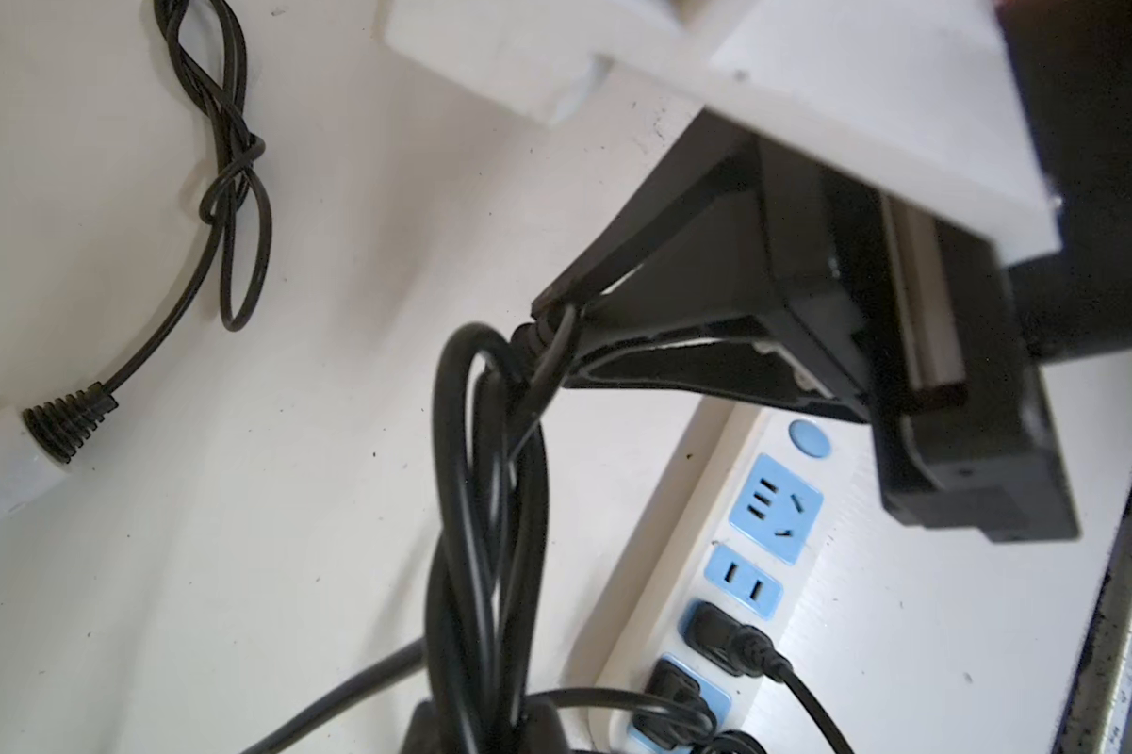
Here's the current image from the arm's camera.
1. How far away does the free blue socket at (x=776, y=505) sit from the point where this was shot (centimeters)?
Close to 27.1 cm.
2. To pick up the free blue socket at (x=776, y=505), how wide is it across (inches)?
Close to 1.3 in.
